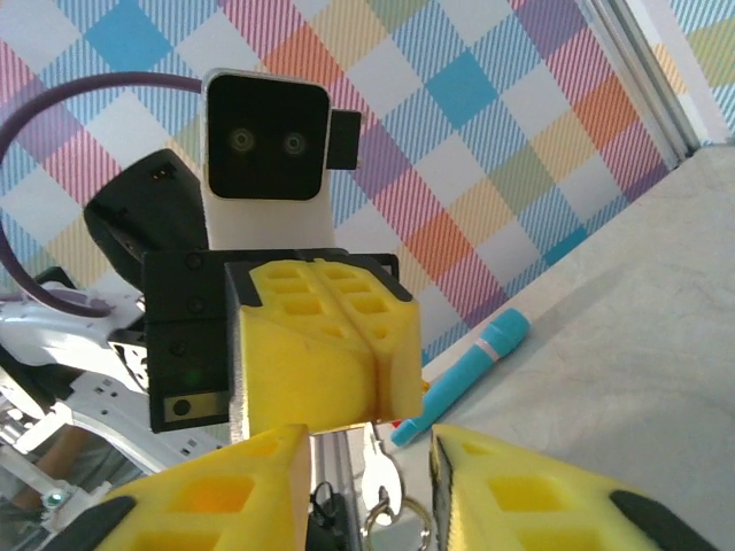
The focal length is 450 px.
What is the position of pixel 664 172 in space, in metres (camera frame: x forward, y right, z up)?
(0.766, 0.518, 0.179)

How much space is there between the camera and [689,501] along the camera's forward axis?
1.047 ft

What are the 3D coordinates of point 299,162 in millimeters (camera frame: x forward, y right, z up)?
(164, -23, 42)

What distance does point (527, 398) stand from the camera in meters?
0.51

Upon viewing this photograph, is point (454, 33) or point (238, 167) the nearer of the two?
point (238, 167)

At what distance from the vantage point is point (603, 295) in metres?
0.56

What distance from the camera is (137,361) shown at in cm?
28.9

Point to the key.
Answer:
(400, 522)

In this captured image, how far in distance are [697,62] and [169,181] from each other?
753 millimetres

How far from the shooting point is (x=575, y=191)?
75.6 cm

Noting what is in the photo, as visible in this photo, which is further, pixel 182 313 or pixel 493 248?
pixel 493 248

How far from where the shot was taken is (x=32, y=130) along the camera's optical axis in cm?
64.8

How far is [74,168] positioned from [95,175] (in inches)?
1.24

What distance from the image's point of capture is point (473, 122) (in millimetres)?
712

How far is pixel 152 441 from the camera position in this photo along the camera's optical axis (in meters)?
0.42

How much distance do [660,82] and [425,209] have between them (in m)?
0.42

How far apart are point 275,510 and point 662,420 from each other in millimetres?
424

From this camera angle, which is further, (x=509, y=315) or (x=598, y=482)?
(x=509, y=315)
